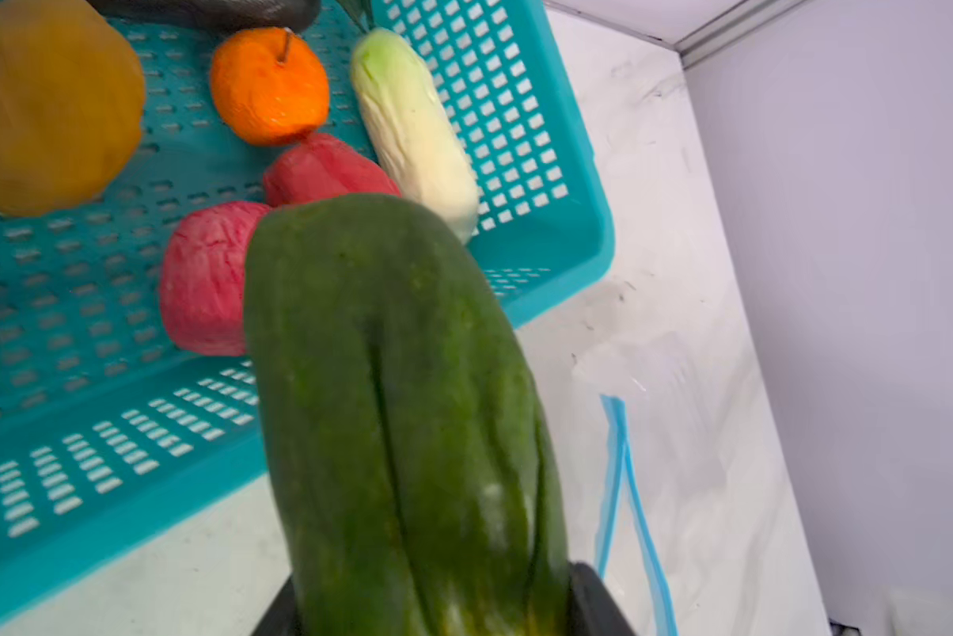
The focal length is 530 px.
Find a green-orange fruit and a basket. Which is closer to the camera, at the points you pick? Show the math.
Green-orange fruit: pixel (398, 440), depth ≈ 7.6 cm
Basket: pixel (521, 31), depth ≈ 31.6 cm
Comparison: 7.6 < 31.6
Closer to the camera: green-orange fruit
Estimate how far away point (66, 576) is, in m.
0.137
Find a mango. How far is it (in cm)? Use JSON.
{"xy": [36, 100], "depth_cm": 19.2}
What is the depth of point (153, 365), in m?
0.248
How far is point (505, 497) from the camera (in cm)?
7.5
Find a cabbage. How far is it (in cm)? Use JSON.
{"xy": [414, 127], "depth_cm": 31.5}
